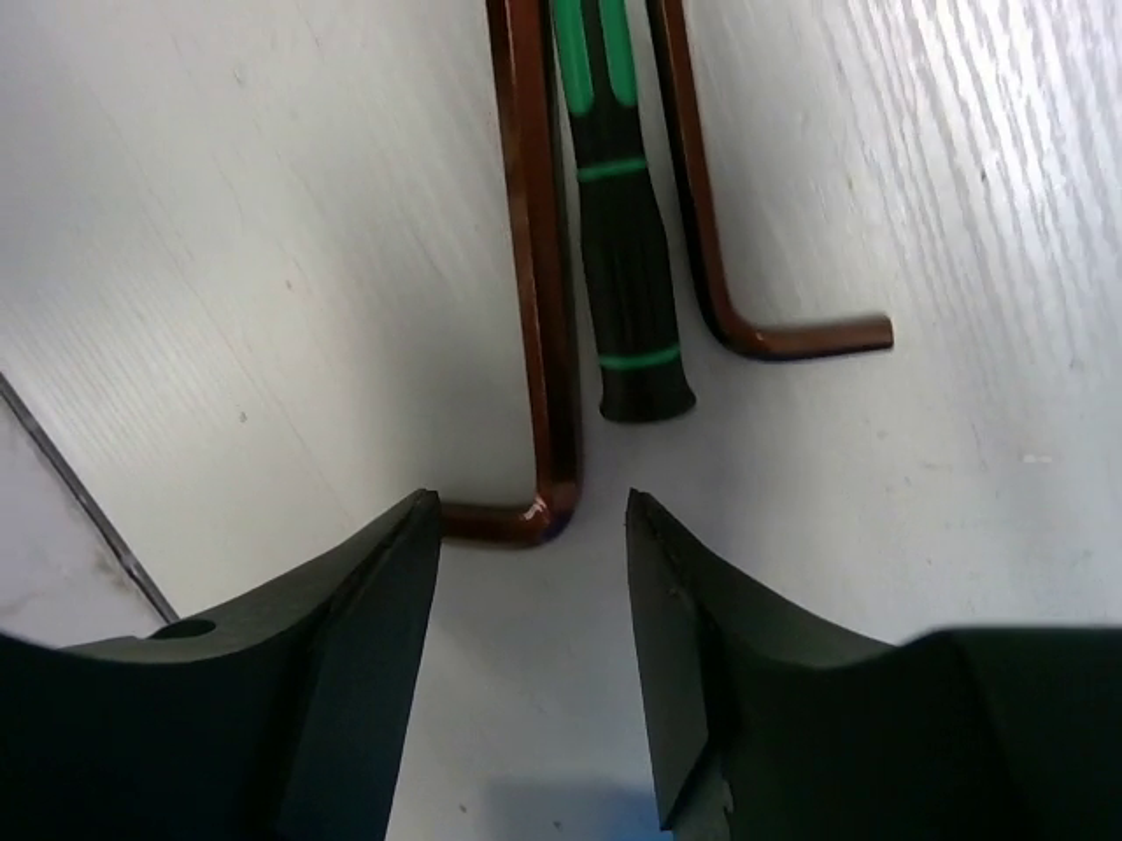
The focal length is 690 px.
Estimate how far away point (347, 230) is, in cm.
15.5
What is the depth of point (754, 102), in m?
0.120
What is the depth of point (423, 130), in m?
0.140
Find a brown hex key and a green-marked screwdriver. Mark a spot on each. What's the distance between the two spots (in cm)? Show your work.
Brown hex key: at (863, 333), depth: about 12.9 cm
Green-marked screwdriver: at (624, 249), depth: about 12.4 cm
Offset across the image: about 4.8 cm
Depth offset = 12.9 - 12.4 = 0.5 cm
Total distance = sqrt(offset across the image^2 + depth offset^2) = sqrt(4.8^2 + 0.5^2) = 4.8 cm
